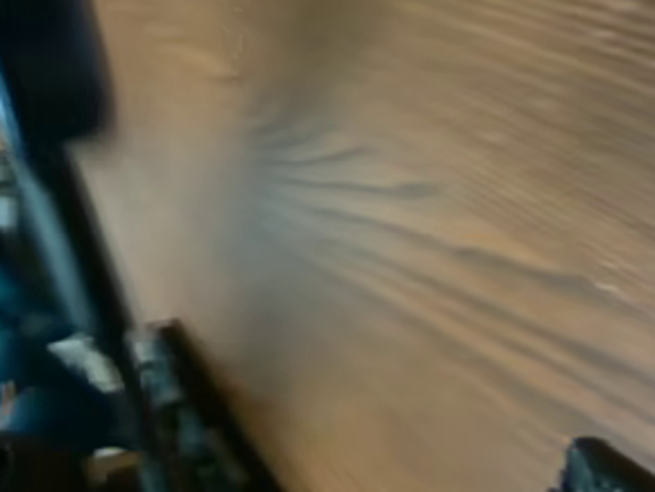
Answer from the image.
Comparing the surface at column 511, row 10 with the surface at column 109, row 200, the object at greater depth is the surface at column 109, row 200.
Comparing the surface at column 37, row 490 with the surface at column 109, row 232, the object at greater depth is the surface at column 109, row 232.
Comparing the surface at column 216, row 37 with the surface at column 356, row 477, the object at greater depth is the surface at column 216, row 37.
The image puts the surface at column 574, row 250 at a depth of 22.9 cm.
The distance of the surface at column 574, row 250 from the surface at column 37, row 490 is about 26.9 cm.
